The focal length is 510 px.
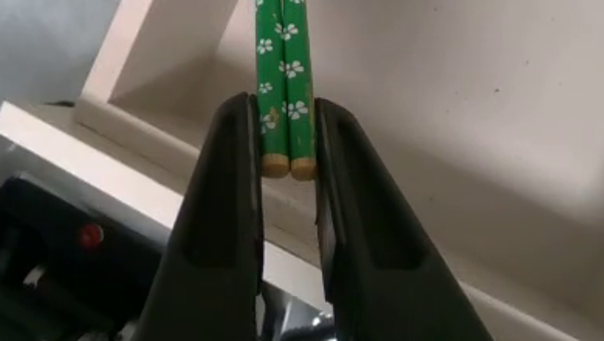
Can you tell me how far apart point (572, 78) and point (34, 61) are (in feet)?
2.667

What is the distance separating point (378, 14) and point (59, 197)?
1.365 ft

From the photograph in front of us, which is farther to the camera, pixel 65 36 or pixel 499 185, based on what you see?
pixel 65 36

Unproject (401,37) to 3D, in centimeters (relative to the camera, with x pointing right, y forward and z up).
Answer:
(8.0, 41.0, 10.7)

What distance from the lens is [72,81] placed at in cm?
82.8

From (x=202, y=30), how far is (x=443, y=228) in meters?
0.243

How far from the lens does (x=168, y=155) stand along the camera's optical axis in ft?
0.920

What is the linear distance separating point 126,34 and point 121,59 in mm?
15

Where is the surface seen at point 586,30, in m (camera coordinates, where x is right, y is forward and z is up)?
(0.216, 0.402, 0.108)

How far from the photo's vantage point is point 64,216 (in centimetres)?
57.4

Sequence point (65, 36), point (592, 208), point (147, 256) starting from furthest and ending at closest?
point (65, 36)
point (147, 256)
point (592, 208)

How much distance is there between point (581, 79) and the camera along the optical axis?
0.405 meters

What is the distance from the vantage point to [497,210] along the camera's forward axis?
41.1 centimetres

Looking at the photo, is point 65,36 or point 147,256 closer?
point 147,256

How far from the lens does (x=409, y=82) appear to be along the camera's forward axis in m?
0.413

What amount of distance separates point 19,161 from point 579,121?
1.902ft

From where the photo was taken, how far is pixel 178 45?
34.3cm

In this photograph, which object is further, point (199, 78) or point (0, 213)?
point (0, 213)

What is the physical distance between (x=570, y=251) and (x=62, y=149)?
0.366 meters

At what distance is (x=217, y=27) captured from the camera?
390 mm

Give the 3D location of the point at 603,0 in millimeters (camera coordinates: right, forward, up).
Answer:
(228, 399, 130)

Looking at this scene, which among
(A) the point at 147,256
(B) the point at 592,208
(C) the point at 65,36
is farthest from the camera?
(C) the point at 65,36

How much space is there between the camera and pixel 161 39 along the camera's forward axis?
31.7cm
